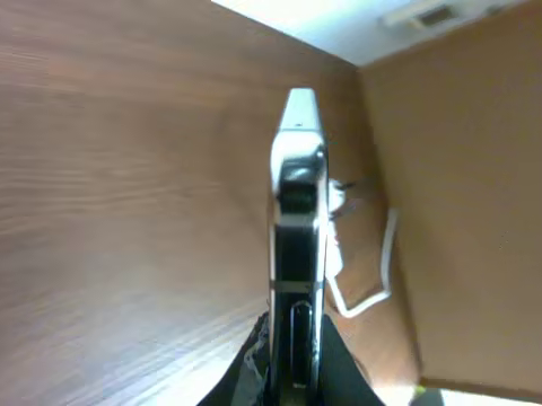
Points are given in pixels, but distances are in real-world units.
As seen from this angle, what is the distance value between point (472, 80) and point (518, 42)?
0.348 feet

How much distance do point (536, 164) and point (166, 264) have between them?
73.1 cm

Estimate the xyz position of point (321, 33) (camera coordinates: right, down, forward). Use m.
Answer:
(0.093, -0.312, 0.667)

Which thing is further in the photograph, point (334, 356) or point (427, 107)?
point (427, 107)

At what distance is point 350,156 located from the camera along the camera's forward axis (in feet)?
2.505

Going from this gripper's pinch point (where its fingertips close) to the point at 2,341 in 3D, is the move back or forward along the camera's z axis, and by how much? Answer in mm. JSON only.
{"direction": "forward", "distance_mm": 163}

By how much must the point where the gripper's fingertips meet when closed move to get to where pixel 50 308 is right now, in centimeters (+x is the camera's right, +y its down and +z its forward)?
(-16.9, 4.4, 18.8)

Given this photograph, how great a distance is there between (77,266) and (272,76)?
1.326 ft

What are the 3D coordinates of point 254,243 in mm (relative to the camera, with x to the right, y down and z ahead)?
(-20, 51, 475)

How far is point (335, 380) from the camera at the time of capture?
2.40 inches

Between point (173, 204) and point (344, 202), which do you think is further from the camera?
point (344, 202)

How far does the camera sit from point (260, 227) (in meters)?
0.491

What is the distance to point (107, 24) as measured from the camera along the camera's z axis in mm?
364

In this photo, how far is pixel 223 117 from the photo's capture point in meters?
0.470

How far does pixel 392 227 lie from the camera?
889 mm

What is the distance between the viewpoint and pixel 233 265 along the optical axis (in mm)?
438

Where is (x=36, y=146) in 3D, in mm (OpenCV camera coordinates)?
(-179, -44, 296)

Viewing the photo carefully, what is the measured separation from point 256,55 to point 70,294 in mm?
413

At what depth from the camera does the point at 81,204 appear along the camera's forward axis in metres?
0.315

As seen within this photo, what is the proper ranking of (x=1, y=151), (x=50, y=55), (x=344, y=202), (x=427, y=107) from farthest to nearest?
(x=427, y=107)
(x=344, y=202)
(x=50, y=55)
(x=1, y=151)

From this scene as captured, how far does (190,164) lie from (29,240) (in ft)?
0.571

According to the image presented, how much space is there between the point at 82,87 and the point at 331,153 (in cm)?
45.7

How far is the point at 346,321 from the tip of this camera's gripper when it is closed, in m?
0.578

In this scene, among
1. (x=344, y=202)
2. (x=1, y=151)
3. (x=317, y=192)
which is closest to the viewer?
(x=317, y=192)

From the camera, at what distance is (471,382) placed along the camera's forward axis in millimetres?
825

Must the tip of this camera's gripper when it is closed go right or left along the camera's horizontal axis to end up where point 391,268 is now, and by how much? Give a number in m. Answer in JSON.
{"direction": "right", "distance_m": 0.279}

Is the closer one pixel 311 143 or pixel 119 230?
pixel 311 143
